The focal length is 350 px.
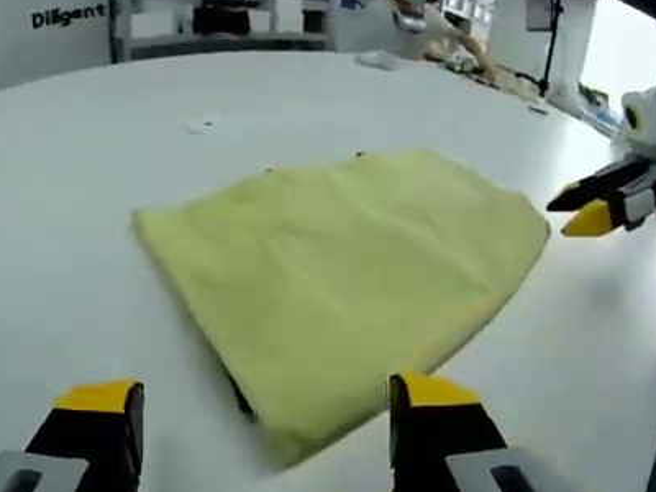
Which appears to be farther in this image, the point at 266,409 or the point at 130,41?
the point at 130,41

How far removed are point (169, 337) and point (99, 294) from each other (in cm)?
5.6

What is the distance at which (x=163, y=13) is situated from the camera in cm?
146.8

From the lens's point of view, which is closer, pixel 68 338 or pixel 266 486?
pixel 266 486

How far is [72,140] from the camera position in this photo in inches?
12.73

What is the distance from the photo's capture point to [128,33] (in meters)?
1.380

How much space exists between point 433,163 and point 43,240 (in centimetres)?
40.8

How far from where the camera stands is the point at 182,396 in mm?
143

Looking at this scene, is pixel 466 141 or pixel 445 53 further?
pixel 445 53

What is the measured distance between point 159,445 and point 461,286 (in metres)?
0.213

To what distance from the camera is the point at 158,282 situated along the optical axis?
19.3cm

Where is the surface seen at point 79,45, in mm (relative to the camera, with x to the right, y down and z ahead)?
(-1600, -1355, 1591)

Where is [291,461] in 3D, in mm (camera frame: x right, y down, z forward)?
(-12, 94, 130)

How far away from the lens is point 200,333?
0.173 metres

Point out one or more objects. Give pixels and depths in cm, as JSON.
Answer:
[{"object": "white table", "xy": [27, 210], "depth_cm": 21.2}, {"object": "yellow garment", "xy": [346, 268], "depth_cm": 23.1}]

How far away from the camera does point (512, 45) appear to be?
372.9cm

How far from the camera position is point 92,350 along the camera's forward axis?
0.146 m

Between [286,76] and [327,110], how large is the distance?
0.247m
